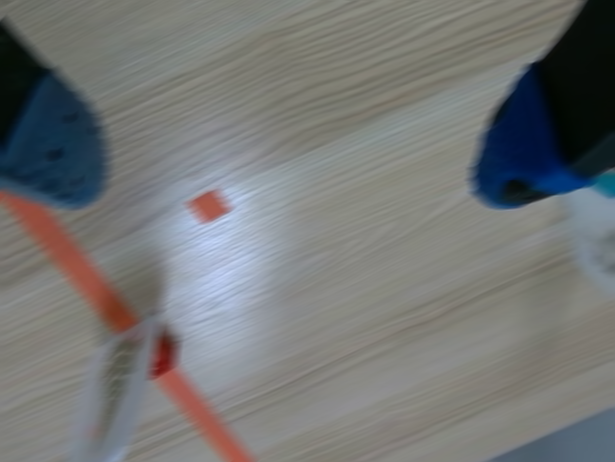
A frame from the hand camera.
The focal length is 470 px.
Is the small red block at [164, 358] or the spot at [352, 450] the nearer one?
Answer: small red block at [164, 358]
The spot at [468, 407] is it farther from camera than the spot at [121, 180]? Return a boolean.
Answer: True
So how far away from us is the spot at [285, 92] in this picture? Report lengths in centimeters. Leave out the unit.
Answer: 28.9
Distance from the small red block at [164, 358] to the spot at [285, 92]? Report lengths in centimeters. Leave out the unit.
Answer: 21.2
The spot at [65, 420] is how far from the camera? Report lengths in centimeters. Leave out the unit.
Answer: 37.9
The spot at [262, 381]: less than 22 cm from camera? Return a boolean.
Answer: False
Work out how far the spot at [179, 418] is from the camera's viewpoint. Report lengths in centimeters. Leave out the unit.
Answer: 39.6
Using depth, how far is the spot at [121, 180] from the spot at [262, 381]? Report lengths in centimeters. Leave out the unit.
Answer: 19.8
